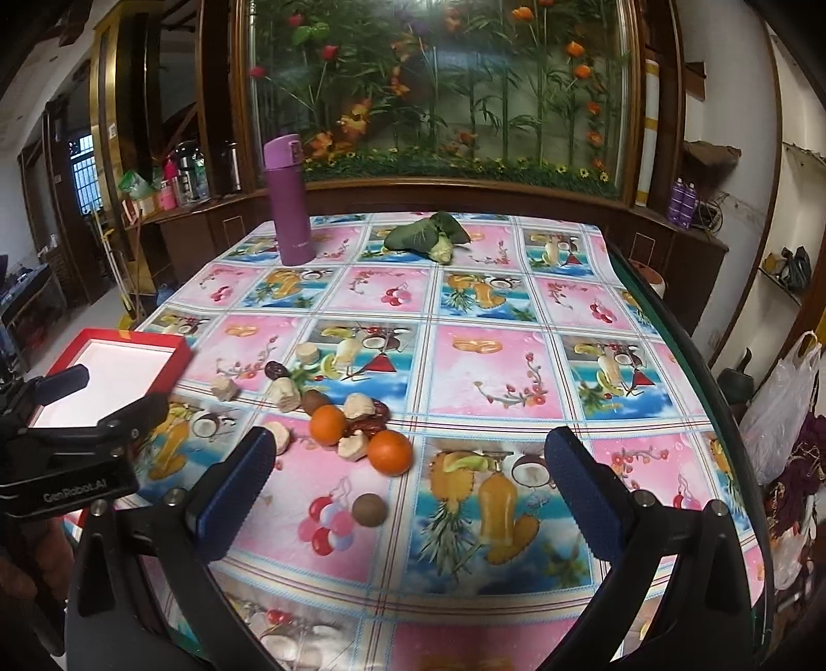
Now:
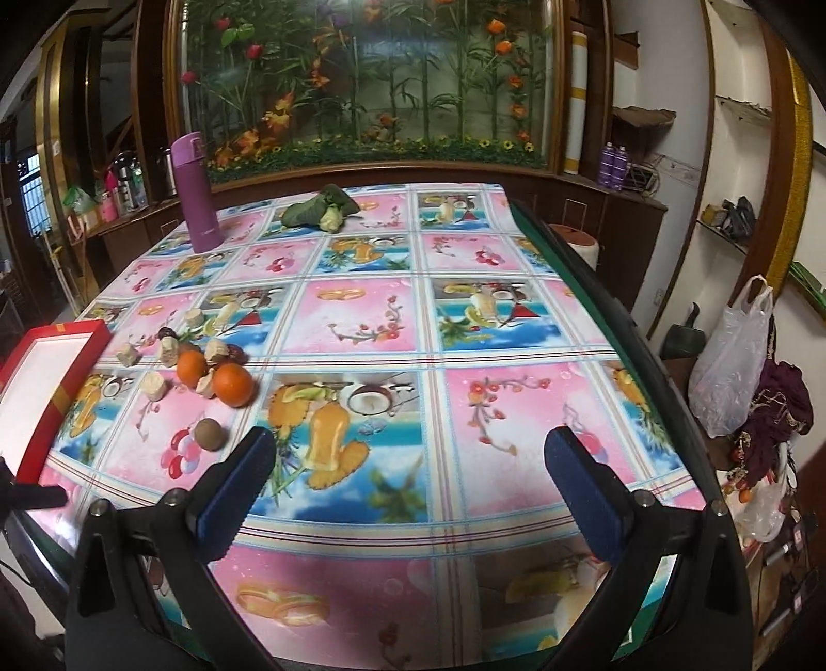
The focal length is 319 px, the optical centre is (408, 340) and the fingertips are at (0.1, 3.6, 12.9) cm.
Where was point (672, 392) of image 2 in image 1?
[747, 459]
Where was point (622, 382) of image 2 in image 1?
[715, 452]
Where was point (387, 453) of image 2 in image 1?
[554, 525]
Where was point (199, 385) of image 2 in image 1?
[342, 446]
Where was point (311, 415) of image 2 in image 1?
[477, 488]
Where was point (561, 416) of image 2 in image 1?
[677, 486]
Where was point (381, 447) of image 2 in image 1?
[549, 520]
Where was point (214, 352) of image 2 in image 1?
[360, 411]
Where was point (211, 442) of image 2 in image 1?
[375, 519]
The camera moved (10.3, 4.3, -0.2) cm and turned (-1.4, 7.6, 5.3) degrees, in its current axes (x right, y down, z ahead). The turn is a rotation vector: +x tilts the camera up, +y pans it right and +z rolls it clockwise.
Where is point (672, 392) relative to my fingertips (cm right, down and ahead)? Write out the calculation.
In image 1: (747, 459)
Lens distortion: too large to triangulate
Depth by eye ≈ 20.8 cm
Right of the camera ≈ 23.4 cm
Down from the camera ≈ 4.6 cm
From the fingertips = (right, down, depth) - fingertips = (23.4, 4.6, 20.8) - (0.1, 3.6, 12.9) = (23.3, 1.0, 7.9) cm
Would the fingertips close on that exact spot? no
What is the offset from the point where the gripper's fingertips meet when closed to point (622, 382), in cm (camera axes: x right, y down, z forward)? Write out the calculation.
In image 1: (715, 452)
Lens distortion: too large to triangulate
Depth by eye ≈ 23.6 cm
Right of the camera ≈ 19.0 cm
Down from the camera ≈ 3.8 cm
From the fingertips = (right, down, depth) - fingertips = (19.0, 3.8, 23.6) - (0.1, 3.6, 12.9) = (18.9, 0.2, 10.7) cm
Would the fingertips close on that exact spot? no
